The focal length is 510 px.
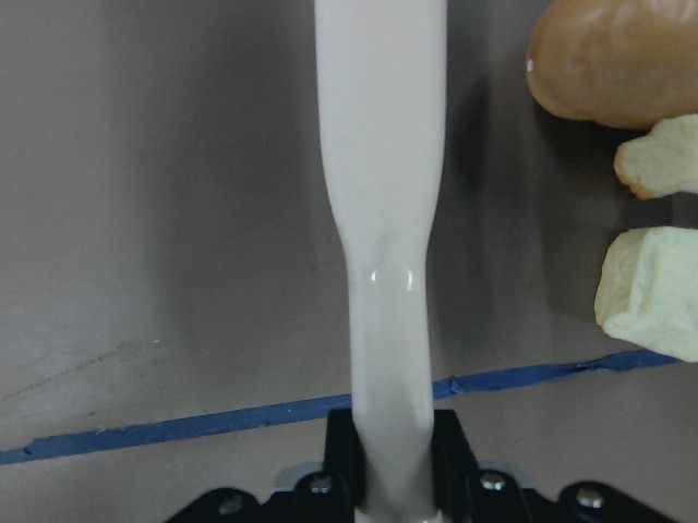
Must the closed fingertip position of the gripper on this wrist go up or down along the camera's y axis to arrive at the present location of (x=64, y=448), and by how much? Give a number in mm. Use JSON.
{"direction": "down", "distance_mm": 29}

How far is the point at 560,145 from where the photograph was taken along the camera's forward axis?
0.249 m

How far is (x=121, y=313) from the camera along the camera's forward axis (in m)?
0.234

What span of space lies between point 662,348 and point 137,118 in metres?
0.259

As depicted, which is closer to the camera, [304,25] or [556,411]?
[304,25]

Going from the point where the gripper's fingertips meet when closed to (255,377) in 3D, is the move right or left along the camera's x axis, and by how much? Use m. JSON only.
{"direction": "left", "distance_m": 0.058}

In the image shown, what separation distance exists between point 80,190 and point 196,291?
69 mm

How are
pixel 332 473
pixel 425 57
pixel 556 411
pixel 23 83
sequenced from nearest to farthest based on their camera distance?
pixel 332 473 → pixel 425 57 → pixel 23 83 → pixel 556 411

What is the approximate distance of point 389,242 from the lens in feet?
0.473

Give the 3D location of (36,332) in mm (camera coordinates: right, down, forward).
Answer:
(-144, 32, 231)

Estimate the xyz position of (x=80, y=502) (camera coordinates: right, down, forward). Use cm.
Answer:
(-12.8, 11.3, 23.7)

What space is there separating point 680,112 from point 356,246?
16.5 centimetres

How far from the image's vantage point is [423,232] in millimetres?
148

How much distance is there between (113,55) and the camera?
227mm

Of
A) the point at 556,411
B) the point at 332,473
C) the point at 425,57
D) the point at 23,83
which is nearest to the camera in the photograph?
the point at 332,473

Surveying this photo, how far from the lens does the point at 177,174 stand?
0.233m

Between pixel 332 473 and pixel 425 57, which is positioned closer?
pixel 332 473

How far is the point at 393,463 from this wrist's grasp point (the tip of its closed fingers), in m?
0.018

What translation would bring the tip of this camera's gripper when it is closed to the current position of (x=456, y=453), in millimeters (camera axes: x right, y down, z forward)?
(14, -8, -30)

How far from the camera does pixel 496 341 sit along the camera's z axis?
253 millimetres

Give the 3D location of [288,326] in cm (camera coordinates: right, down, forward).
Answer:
(-3.0, 3.0, 24.2)

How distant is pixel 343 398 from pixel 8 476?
0.159 meters

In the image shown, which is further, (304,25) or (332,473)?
(304,25)

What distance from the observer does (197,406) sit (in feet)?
0.788

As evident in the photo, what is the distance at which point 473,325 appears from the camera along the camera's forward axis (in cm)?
25.1

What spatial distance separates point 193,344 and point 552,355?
17.7 cm

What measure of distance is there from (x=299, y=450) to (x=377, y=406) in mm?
120
